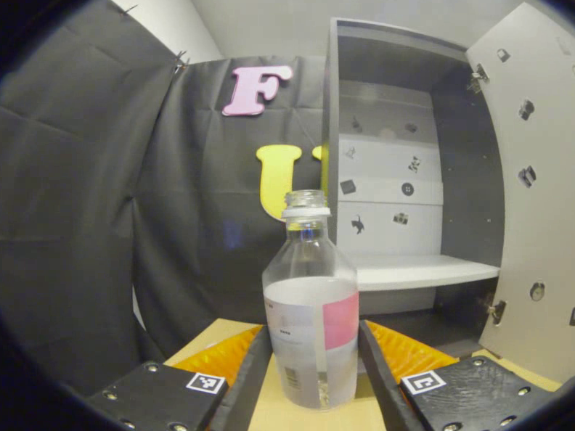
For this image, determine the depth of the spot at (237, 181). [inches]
34.2 in
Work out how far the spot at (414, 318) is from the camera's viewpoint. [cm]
51.2 cm
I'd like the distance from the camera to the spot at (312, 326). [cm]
10.7 cm
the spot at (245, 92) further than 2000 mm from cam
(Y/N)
N
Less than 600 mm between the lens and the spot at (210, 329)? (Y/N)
N
